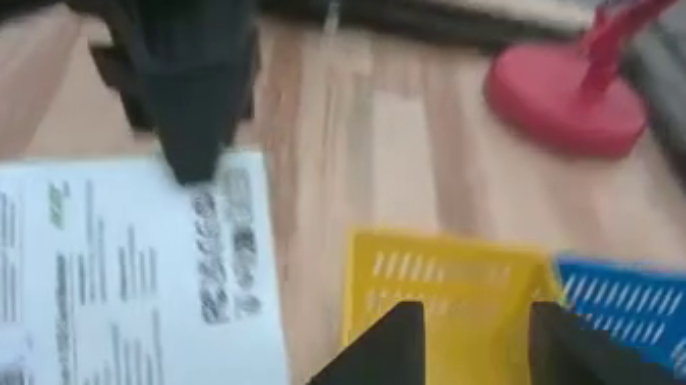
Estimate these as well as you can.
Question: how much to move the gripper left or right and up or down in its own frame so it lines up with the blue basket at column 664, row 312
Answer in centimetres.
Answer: Right: 13.8 cm / down: 14.0 cm.

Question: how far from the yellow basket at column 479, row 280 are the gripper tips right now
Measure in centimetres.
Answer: Roughly 26.0 cm.

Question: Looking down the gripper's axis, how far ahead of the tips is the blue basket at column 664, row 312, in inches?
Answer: Roughly 10.0 in.

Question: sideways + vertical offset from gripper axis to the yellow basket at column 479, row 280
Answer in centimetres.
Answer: Right: 2.4 cm / down: 10.8 cm.

